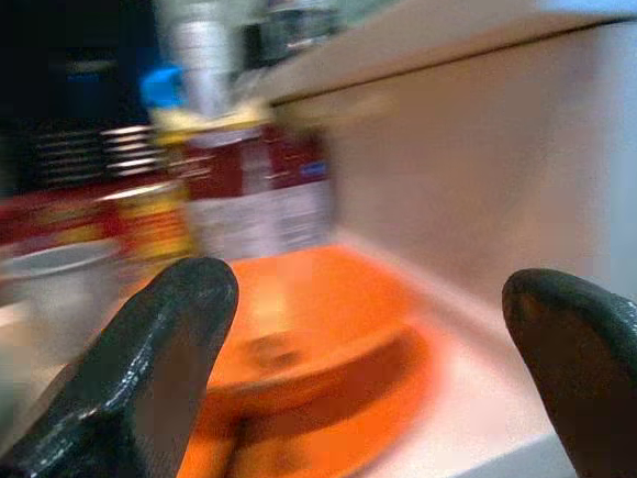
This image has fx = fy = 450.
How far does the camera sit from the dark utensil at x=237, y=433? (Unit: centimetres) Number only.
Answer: 24.7
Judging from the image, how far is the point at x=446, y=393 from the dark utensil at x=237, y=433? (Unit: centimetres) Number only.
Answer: 12.6
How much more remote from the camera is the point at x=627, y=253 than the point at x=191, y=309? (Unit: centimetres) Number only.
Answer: 14.8
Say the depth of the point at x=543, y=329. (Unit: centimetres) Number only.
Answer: 8.5
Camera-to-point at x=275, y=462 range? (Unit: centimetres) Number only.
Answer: 22.2
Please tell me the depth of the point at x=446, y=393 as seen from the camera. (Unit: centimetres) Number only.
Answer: 27.2
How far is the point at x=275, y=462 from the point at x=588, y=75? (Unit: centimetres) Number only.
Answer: 23.5
